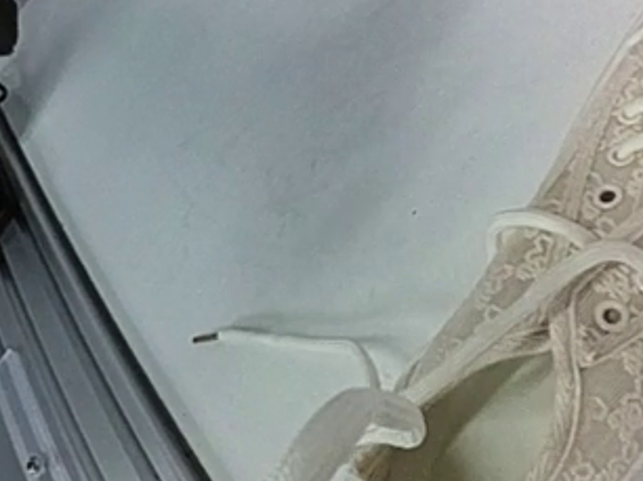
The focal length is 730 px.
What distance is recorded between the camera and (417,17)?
13.38 inches

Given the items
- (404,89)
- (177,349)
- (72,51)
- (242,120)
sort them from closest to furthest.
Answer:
(404,89) < (177,349) < (242,120) < (72,51)

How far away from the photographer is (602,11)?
28.2 cm

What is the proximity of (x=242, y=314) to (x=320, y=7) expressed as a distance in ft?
0.568

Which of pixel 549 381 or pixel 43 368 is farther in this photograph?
pixel 43 368

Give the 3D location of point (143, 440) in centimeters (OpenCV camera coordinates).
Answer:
(-8.4, 9.7, 33.3)

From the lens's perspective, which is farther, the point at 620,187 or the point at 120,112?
the point at 120,112

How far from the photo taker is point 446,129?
0.308 m

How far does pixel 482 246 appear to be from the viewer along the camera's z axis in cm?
27.9

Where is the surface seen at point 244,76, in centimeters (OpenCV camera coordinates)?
(-4.3, -9.2, 39.8)

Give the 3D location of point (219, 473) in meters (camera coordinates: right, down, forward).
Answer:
(-0.044, 0.105, 0.312)

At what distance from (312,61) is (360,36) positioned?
1.18 inches

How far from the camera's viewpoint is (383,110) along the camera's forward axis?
0.331m

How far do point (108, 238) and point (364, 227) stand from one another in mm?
177

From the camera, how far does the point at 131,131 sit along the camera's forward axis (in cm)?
44.4

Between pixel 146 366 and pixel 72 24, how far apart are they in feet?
1.079

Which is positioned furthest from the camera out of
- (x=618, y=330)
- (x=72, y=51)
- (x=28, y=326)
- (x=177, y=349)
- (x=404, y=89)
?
(x=72, y=51)

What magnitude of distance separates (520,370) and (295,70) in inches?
9.12

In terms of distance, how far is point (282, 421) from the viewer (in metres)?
0.303

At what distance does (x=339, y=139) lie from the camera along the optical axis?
1.121 feet

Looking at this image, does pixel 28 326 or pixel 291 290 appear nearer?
pixel 291 290

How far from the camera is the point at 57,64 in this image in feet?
1.773

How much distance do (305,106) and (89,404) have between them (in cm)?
19.2
